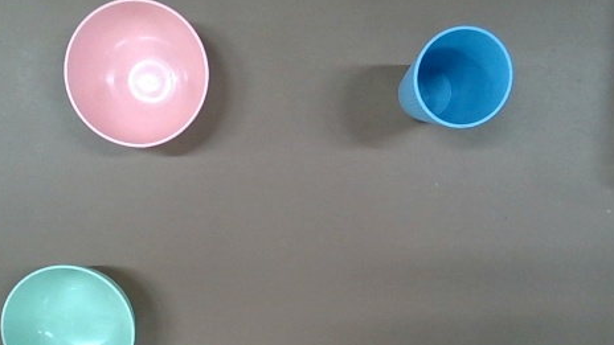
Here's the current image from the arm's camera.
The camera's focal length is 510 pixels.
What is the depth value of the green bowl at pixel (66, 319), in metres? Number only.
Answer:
0.561
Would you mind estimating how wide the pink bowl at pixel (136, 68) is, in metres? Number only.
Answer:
0.133
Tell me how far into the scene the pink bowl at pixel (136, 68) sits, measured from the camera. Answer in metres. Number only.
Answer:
0.514
